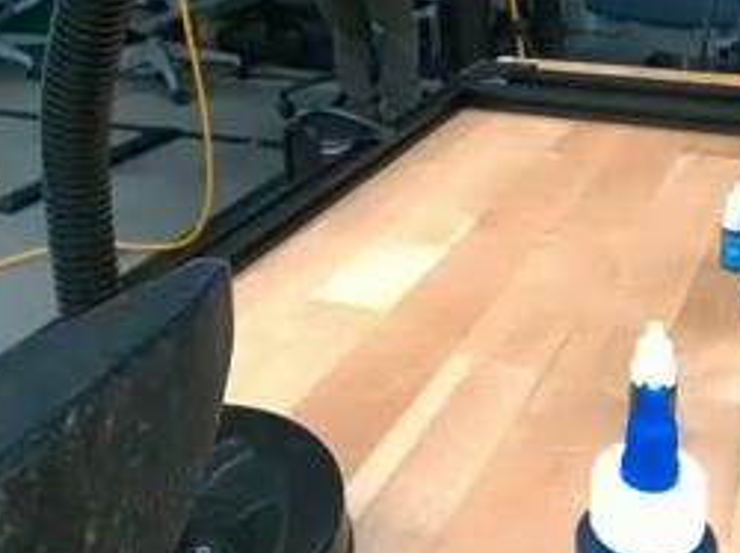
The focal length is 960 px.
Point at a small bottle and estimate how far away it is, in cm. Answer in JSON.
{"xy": [643, 536], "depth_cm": 21.5}
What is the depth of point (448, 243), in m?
0.572
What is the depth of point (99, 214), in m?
0.279
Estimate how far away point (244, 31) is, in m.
2.780
